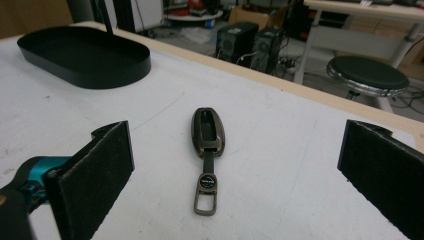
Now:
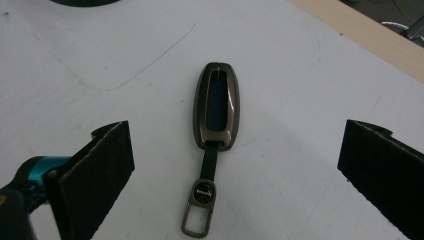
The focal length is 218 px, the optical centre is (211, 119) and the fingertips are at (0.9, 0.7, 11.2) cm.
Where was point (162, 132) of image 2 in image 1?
[169, 152]
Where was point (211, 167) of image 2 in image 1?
[210, 164]
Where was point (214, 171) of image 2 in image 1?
[213, 167]
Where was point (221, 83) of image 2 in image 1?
[208, 117]
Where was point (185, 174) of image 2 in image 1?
[191, 175]
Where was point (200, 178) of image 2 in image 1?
[203, 173]
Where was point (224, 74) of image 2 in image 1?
[209, 112]
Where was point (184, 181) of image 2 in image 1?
[190, 180]
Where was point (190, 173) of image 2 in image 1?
[194, 174]
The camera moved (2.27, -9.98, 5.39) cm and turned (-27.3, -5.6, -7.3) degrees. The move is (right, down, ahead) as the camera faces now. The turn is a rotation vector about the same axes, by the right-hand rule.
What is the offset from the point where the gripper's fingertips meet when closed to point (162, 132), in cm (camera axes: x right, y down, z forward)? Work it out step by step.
Match in image 1: (169, 152)
Lens distortion: small
With the camera's turn undone = (169, 152) rotated by (27.3, 5.6, 7.3) degrees = (193, 41)
Parallax in y = 41 - 132 = -91 px
Pixels from centre = 41 - 119 = -78 px
Depth = (focal length × move down - pixels from centre × move ahead) / parallax = (218 × (-9.98) - (-78) × 5.39) / (-91) = (-2175.64 - (-420.42)) / (-91) = -1755.22 / (-91) = 19.3 cm
Right of the camera = (x - centre x) × depth / focal length = (162 - 211) × 19.3 / 218 = -4.3 cm
Down from the camera = (y - centre y) × depth / focal length = (132 - 119) × 19.3 / 218 = 1.2 cm
Offset = (right, down, depth) - fingertips = (-4.3, 1.2, 19.3) - (0.9, 0.7, 11.2) = (-5.2, 0.5, 8.1) cm
Between the fingers? no
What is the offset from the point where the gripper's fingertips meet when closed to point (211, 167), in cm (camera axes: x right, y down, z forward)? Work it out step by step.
Match in image 1: (210, 164)
Lens distortion: small
With the camera's turn undone = (210, 164) rotated by (27.3, 5.6, 7.3) degrees = (233, 59)
Parallax in y = 59 - 167 = -108 px
Pixels from centre = 59 - 119 = -60 px
Depth = (focal length × move down - pixels from centre × move ahead) / parallax = (218 × (-9.98) - (-60) × 5.39) / (-108) = (-2175.64 - (-323.4)) / (-108) = -1852.24 / (-108) = 17.2 cm
Right of the camera = (x - centre x) × depth / focal length = (211 - 211) × 17.2 / 218 = 0.0 cm
Down from the camera = (y - centre y) × depth / focal length = (167 - 119) × 17.2 / 218 = 3.8 cm
Offset = (right, down, depth) - fingertips = (0.0, 3.8, 17.2) - (0.9, 0.7, 11.2) = (-0.9, 3.1, 6.0) cm
Between the fingers? no
